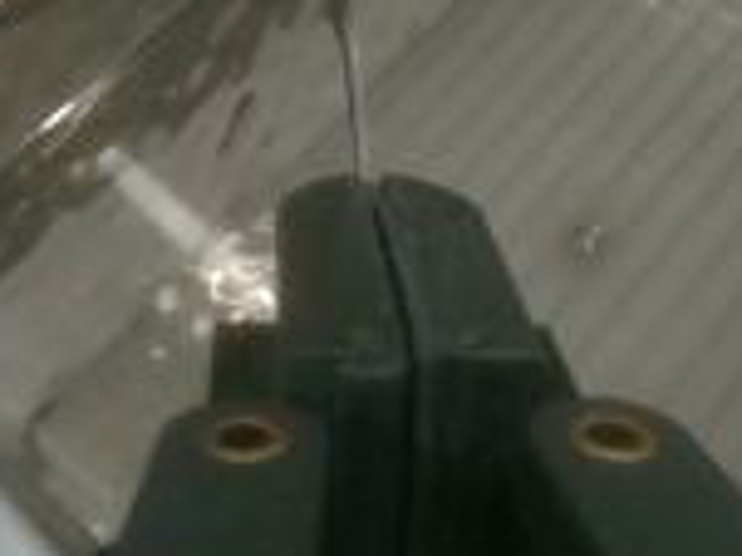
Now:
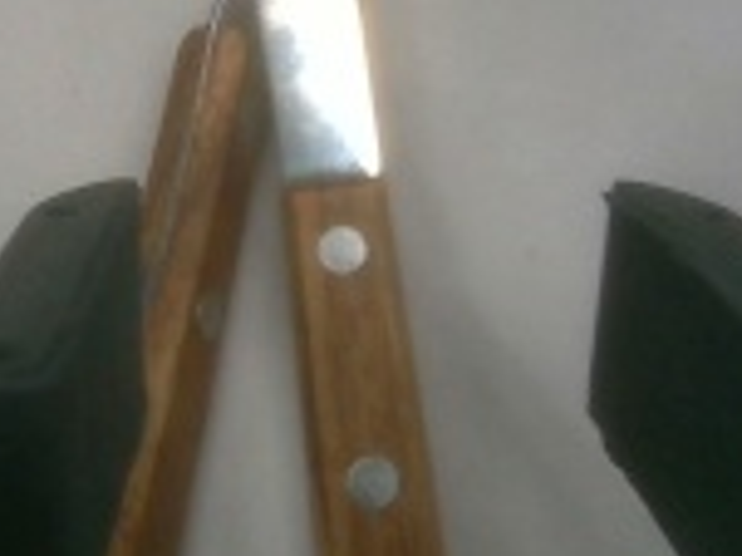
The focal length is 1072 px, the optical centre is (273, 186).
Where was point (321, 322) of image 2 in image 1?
out of view
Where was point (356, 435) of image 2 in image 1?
out of view
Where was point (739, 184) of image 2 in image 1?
out of view
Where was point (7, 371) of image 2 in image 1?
on the gripper
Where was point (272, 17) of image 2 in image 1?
out of view
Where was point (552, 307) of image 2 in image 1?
out of view
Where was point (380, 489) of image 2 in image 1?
out of view
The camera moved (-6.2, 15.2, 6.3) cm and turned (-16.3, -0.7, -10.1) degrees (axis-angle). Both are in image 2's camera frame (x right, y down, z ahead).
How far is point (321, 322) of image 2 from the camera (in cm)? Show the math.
In image 1: out of view, so can't triangulate
Depth ~ 12.9 cm
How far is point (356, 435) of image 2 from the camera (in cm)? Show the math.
In image 1: out of view, so can't triangulate
Depth ~ 12.5 cm
